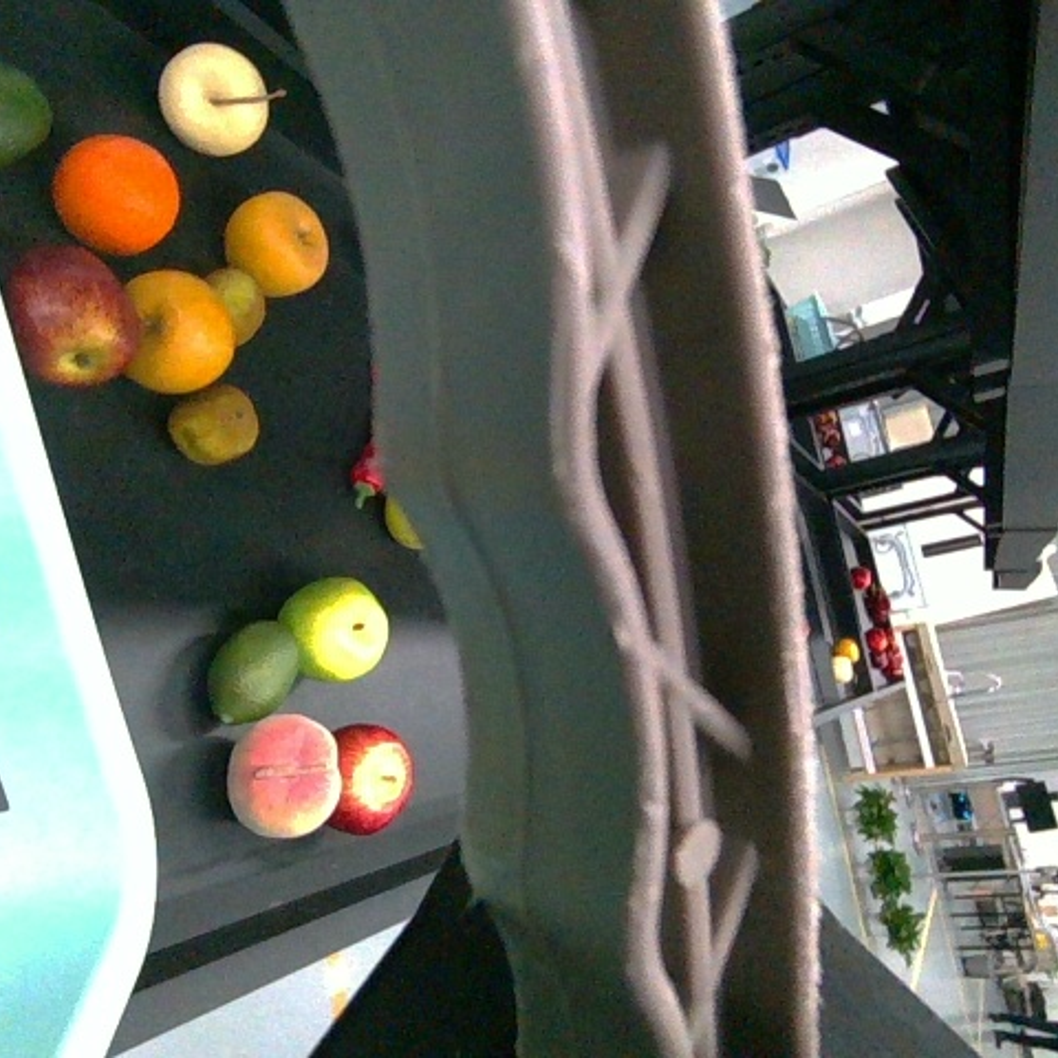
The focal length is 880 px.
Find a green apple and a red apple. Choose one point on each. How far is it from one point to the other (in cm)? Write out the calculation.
Green apple: pixel (338, 622), depth ≈ 63.9 cm
Red apple: pixel (73, 314), depth ≈ 50.1 cm
Gap across the image ≈ 22.8 cm
Depth gap = 63.9 − 50.1 = 13.8 cm
Straight-line distance = √(gap across the image² + depth gap²) = √(22.8² + 13.8²) = 26.7 cm
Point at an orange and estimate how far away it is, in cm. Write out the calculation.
Position in the image: (113, 188)
Opposite edges: (54, 195), (179, 195)
Size in the image = 179 − 54 = 125 px
True size ≈ 7.7 cm
Depth = focal length × true size / size in the image = 880 × 7.7 / 125 = 54.2 cm
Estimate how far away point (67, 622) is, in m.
0.201
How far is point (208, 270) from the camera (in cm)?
69.3
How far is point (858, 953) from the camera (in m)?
0.068
